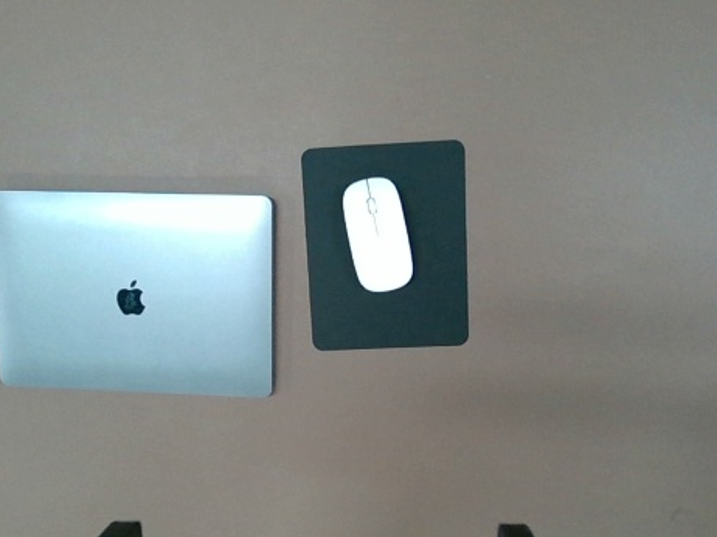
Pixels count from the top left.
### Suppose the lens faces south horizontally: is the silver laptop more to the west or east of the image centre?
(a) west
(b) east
(b)

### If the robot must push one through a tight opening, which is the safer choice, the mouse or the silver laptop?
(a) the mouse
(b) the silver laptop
(a)

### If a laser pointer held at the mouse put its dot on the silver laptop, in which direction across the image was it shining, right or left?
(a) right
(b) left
(b)

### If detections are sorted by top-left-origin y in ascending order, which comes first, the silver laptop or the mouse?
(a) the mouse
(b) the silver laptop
(a)

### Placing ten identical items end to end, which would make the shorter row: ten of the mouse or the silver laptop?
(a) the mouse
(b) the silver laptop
(a)

